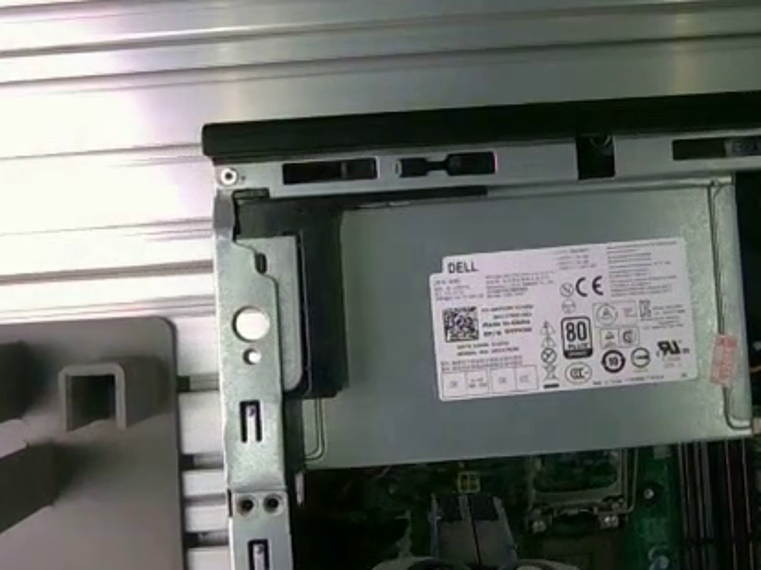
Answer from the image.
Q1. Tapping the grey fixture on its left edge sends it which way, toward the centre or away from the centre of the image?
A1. toward the centre

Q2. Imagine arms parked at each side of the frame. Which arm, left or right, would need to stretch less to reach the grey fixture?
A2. left

